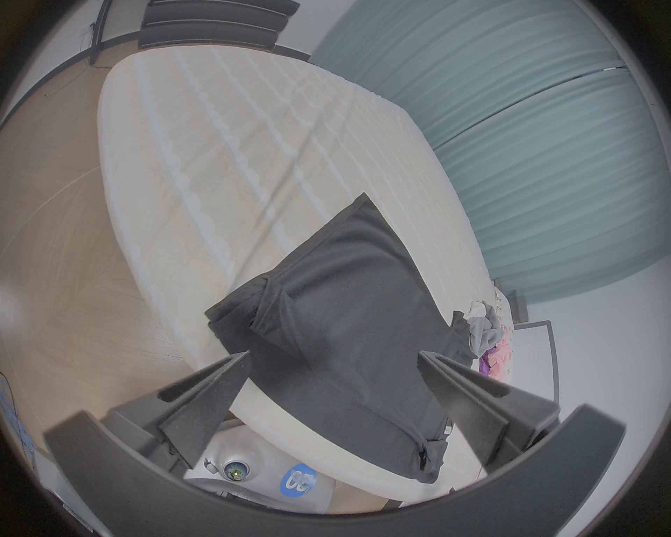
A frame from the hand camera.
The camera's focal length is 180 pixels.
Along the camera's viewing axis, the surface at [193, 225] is 14.8 cm out.
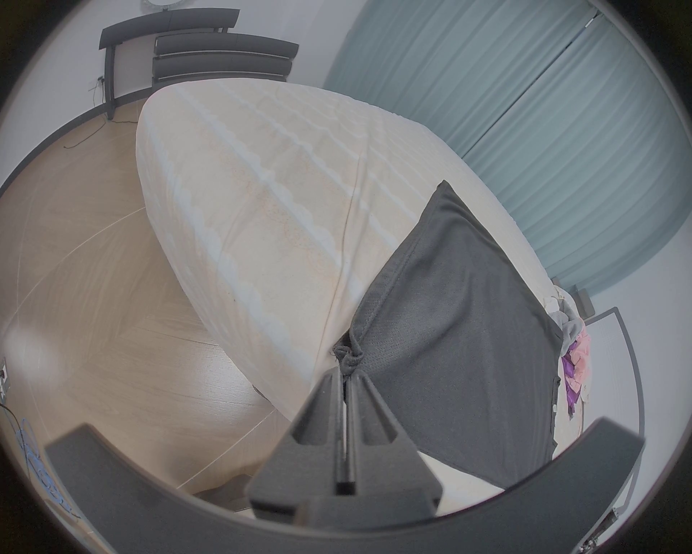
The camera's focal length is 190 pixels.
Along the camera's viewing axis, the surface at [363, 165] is 24.6 cm out.
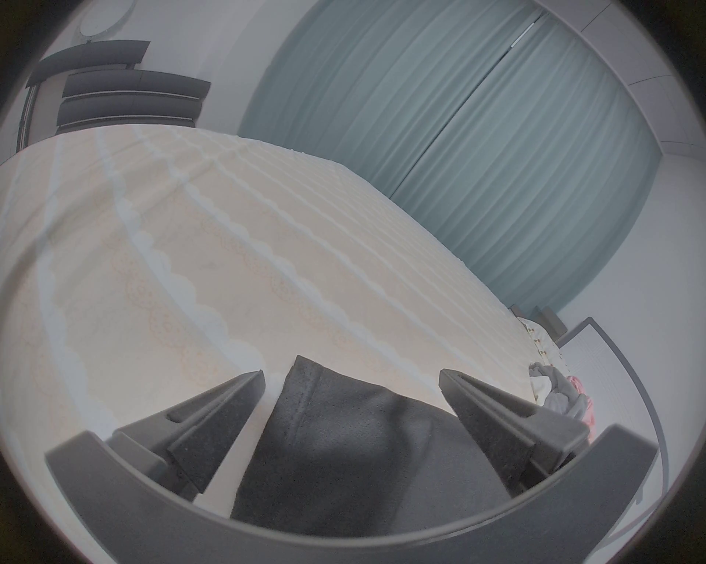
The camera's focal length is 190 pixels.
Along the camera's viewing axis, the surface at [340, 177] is 65.3 cm out.
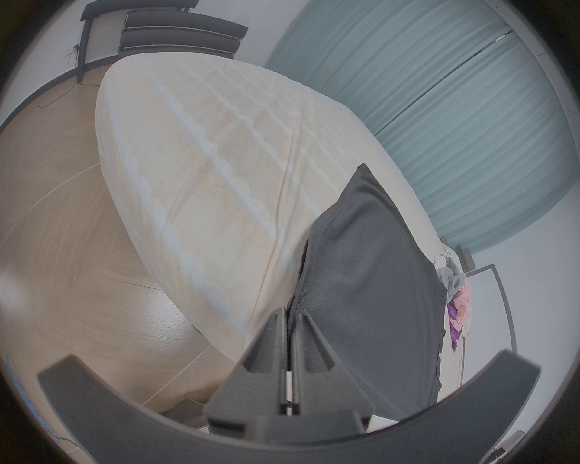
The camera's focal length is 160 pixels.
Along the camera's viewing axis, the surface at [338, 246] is 17.3 cm out.
